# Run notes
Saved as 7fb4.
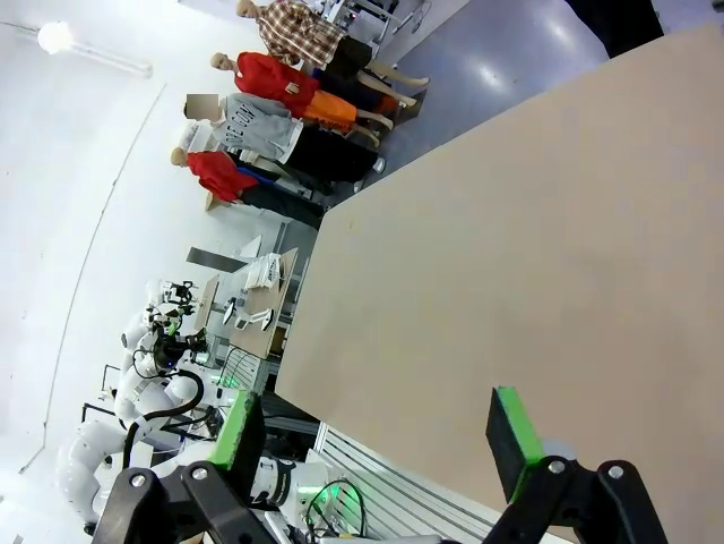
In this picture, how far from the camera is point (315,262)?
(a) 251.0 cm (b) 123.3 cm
b

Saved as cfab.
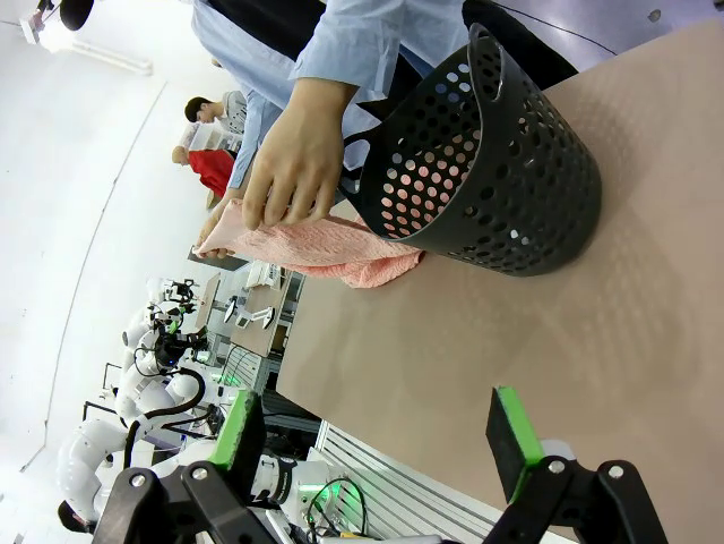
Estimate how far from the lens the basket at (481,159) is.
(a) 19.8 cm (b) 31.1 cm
b

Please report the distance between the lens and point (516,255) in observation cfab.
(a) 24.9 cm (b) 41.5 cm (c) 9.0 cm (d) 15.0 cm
b

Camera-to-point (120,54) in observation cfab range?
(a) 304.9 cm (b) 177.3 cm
a

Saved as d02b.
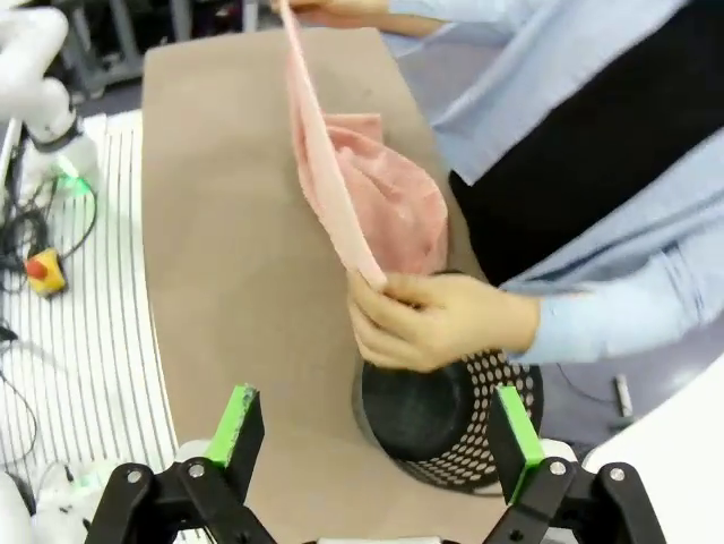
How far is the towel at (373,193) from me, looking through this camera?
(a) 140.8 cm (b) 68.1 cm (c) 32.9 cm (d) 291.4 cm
b

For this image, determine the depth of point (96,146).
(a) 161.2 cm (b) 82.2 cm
b

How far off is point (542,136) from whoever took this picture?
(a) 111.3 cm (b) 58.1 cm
b

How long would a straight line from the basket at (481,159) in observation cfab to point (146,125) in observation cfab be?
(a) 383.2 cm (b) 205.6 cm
a

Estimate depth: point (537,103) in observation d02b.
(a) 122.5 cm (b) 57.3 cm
b

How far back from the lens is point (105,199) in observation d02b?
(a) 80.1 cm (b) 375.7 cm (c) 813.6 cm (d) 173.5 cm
a

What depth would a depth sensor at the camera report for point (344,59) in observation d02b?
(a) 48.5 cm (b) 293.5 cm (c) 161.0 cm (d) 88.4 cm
d

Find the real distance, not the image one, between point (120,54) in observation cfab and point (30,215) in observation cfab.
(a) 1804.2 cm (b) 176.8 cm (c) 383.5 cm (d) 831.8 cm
b

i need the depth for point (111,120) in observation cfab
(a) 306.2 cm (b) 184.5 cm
a

